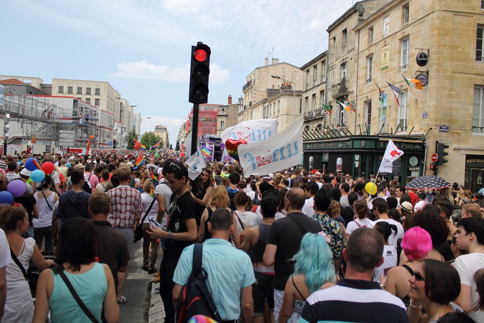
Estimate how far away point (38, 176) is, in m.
6.836
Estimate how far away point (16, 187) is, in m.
5.785
